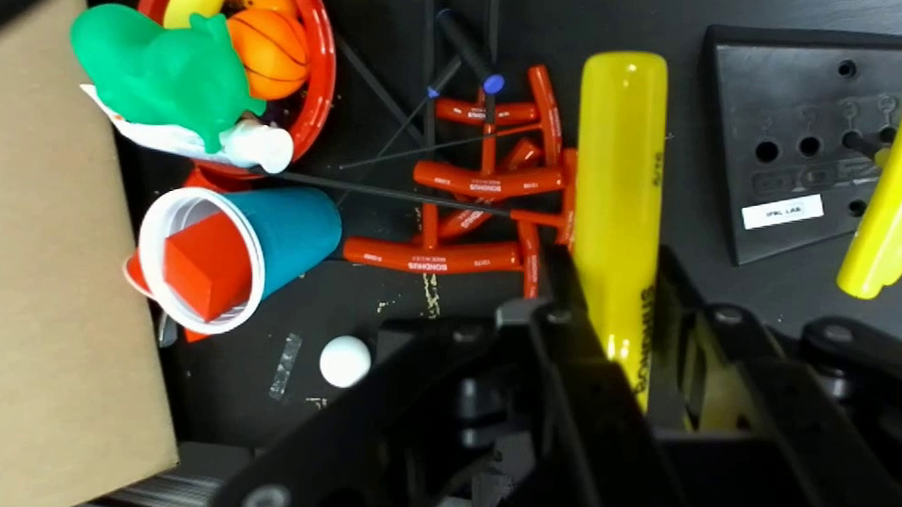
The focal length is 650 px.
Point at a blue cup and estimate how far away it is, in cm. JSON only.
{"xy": [293, 232], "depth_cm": 45.5}
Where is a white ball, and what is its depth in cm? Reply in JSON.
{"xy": [345, 363], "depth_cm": 50.8}
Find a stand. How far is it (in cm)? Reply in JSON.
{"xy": [745, 180], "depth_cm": 36.3}
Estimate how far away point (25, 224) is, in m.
0.51
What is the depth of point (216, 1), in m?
0.44
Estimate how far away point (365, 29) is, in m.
0.48
